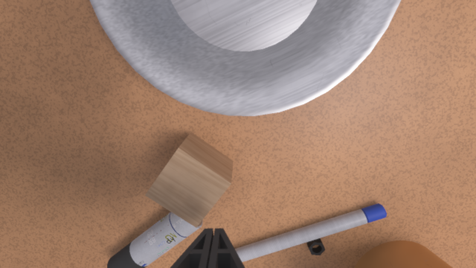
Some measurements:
### What's the approach-axis offset to the nut from the fingertips? Answer in cm.
5.5

### How far ahead of the fingertips, along the approach axis, is the pen? Answer in cm.
4.8

### Say how the jaws should travel, in their own frame, to arrive at the block. Answer in cm. Positive means right and down and forward.
-1.2, -1.9, 2.3

